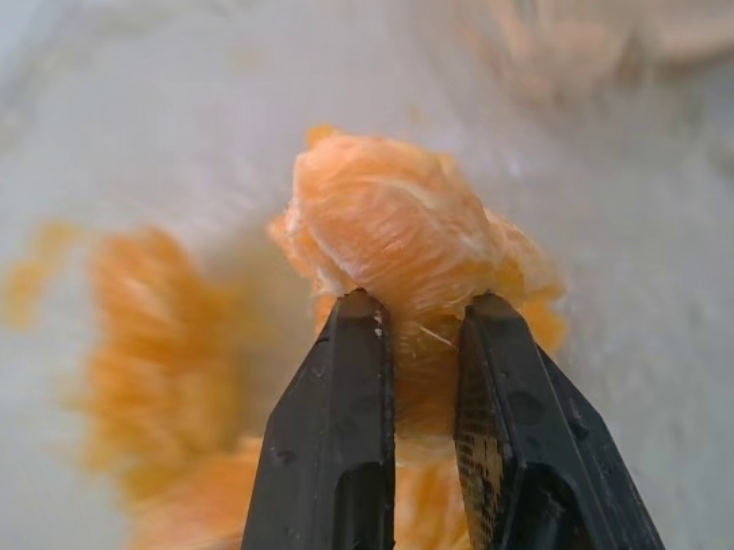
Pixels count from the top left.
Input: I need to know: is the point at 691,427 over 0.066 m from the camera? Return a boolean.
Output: true
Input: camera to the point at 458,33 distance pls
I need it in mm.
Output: Estimated at 169 mm.
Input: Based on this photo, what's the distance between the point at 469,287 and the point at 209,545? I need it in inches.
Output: Approximately 3.9 in.
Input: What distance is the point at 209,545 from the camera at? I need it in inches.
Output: 5.3 in.
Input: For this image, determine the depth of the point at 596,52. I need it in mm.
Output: Depth: 163 mm.
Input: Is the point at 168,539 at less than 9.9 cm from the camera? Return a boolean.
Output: false
